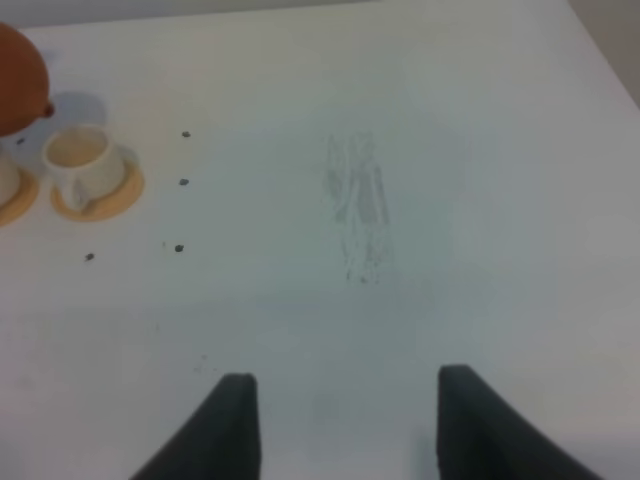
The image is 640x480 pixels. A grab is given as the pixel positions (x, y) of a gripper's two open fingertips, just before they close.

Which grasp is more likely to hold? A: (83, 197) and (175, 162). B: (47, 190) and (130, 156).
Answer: B

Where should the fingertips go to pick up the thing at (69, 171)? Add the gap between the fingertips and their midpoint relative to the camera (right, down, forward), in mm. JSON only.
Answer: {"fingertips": [[42, 192], [138, 158]], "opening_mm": 77, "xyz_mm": [-182, -55, 488]}

